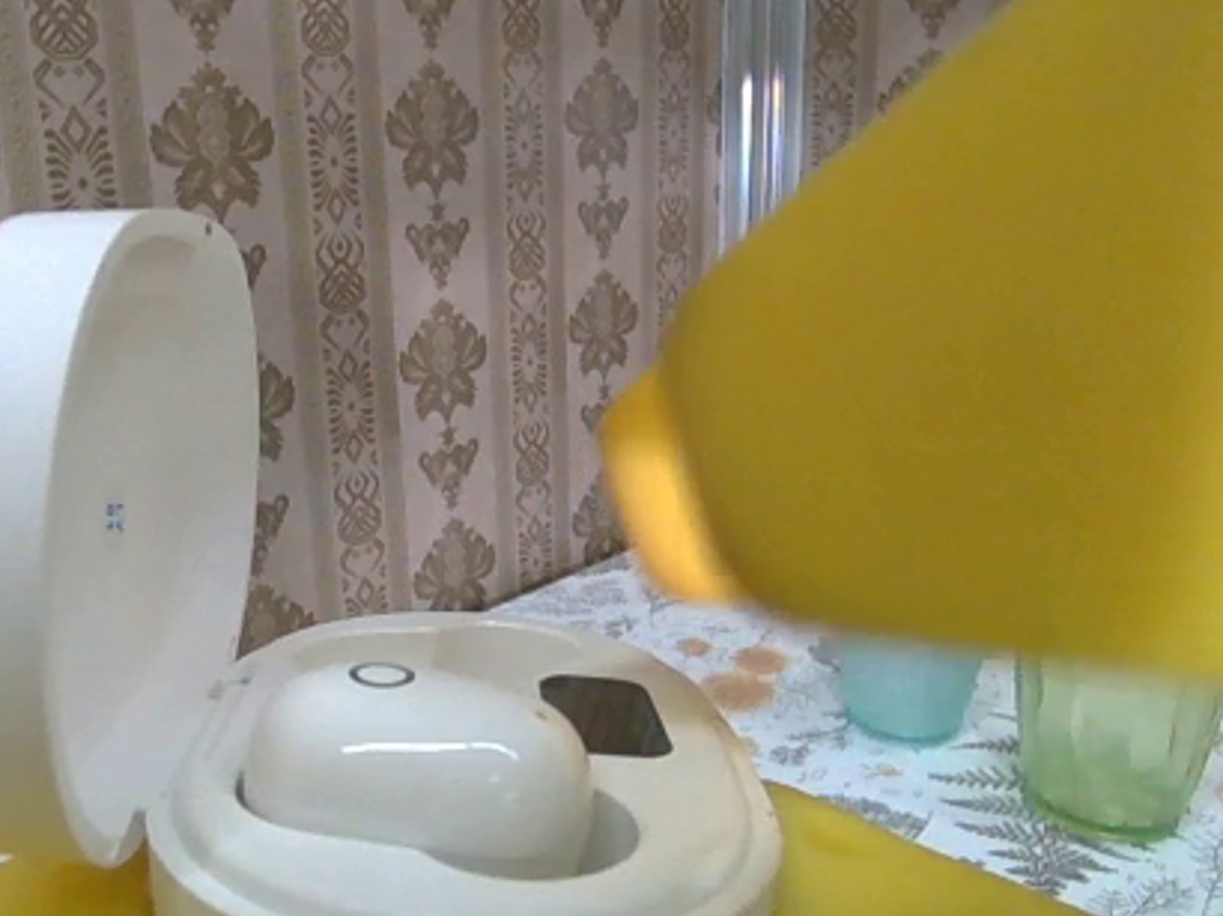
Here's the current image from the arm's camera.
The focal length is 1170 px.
To get the earbud over to the lid, would it have to go right or left in the image?
Answer:
left
I need the image direction: is the lid up or down from the earbud in this shot?
Answer:
up
